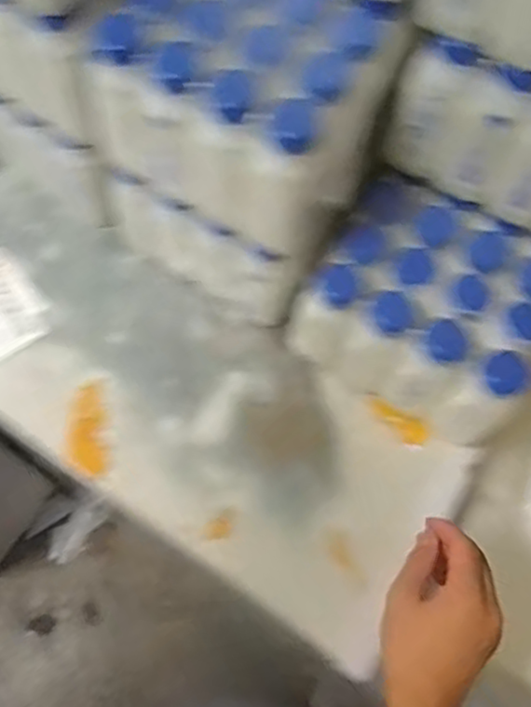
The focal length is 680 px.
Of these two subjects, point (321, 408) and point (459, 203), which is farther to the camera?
point (321, 408)

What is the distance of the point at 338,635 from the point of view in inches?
25.12

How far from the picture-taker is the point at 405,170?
0.618 meters

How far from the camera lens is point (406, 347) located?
60.3cm

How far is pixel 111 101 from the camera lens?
1.761ft

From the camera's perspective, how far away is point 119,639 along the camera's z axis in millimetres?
1310

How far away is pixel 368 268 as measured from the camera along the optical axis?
0.598m

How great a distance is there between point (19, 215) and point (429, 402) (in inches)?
19.35

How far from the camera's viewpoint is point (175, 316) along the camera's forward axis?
0.723 metres

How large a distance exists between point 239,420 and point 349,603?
0.636 ft

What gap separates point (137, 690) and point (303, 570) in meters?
0.787

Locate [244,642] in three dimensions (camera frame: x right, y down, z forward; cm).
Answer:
(-4.0, 51.8, 128.4)

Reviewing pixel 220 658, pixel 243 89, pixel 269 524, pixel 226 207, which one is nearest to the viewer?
pixel 243 89

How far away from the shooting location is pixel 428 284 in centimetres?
59.5

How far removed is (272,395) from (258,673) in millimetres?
752

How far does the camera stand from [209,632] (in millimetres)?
1298

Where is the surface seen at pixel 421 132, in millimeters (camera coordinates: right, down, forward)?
(130, -185, 566)

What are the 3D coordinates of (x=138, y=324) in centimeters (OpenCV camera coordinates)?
(-13.5, -3.1, 72.1)

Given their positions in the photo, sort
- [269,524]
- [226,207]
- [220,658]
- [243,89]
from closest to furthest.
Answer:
[243,89] → [226,207] → [269,524] → [220,658]

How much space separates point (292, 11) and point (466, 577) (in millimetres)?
440

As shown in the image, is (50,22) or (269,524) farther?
(269,524)

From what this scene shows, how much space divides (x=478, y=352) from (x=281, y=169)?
22.9 cm

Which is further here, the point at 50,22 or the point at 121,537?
the point at 121,537
